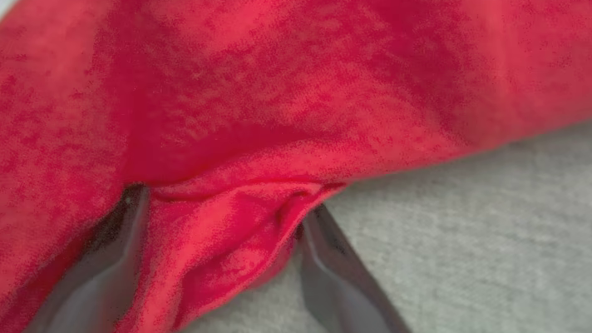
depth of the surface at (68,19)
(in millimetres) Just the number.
69
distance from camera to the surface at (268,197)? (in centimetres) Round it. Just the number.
10
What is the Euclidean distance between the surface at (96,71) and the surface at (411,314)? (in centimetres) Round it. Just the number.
9
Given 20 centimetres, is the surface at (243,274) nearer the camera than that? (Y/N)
Y
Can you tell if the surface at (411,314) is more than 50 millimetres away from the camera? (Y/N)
Y
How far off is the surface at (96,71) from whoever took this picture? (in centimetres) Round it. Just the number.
7
